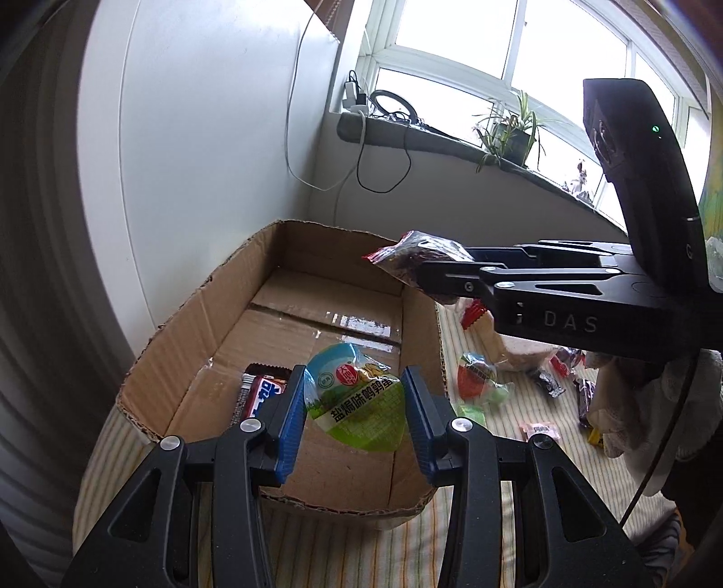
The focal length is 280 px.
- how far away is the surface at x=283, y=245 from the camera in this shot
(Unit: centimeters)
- 30.7 cm.
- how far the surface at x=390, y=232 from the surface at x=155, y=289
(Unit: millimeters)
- 642 mm.
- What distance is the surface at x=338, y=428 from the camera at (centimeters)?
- 10.2 cm.
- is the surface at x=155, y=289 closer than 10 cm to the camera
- No.
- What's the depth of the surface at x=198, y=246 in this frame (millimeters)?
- 259 mm.
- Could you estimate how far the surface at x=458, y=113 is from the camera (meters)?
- 1.124 m.
